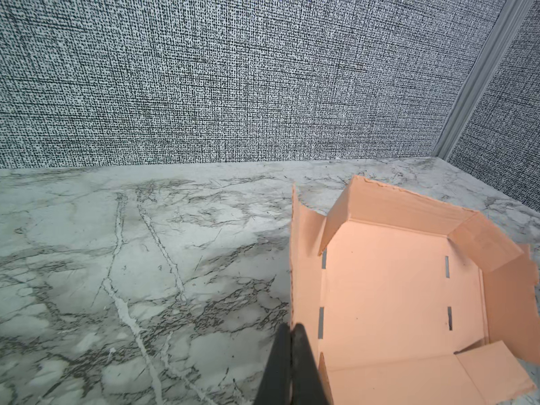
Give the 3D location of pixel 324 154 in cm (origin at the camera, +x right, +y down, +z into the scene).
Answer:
(14.1, -11.4, 56.7)

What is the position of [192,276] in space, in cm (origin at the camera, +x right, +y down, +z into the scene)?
(-8.0, 7.4, 24.6)

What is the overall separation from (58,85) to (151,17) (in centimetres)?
17.2

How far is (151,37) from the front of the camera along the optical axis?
14.93 inches

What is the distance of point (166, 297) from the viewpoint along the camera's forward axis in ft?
0.74

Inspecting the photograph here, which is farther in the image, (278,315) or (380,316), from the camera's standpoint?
(278,315)

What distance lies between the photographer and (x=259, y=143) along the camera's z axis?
510 millimetres

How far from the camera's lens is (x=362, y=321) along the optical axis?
168 millimetres

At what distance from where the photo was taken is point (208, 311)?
0.22 metres

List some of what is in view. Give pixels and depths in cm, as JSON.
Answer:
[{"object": "paper box", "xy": [393, 291], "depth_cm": 18.3}]

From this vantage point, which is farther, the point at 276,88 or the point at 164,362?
the point at 276,88

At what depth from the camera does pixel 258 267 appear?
26.2cm

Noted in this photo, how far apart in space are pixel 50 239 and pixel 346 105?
556mm

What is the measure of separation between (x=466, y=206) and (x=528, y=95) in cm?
32.3

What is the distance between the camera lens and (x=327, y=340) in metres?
0.16

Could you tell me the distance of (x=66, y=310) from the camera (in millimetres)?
212

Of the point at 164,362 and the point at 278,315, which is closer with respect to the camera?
the point at 164,362

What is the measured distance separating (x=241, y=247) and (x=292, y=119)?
12.91 inches
